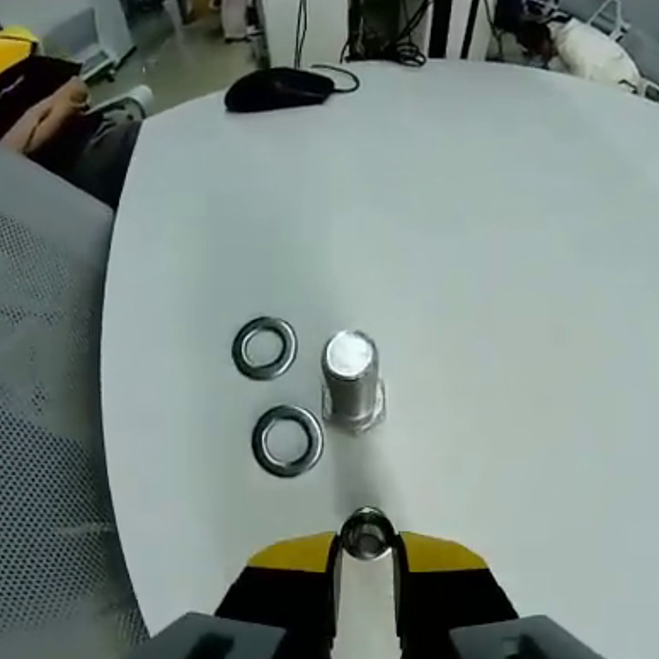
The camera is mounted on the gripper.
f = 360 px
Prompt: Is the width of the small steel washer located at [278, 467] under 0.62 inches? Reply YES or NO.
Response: NO

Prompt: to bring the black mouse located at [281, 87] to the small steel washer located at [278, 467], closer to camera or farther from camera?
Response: Closer

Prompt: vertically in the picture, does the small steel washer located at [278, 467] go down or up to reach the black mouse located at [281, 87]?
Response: Up

